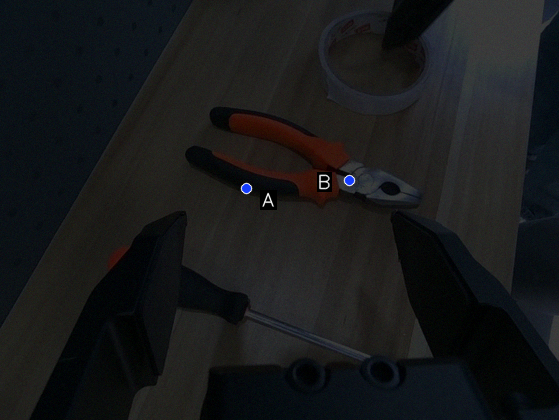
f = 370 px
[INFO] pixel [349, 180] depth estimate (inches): 10.1
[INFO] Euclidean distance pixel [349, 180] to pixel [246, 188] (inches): 2.8
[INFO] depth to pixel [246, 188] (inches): 10.3
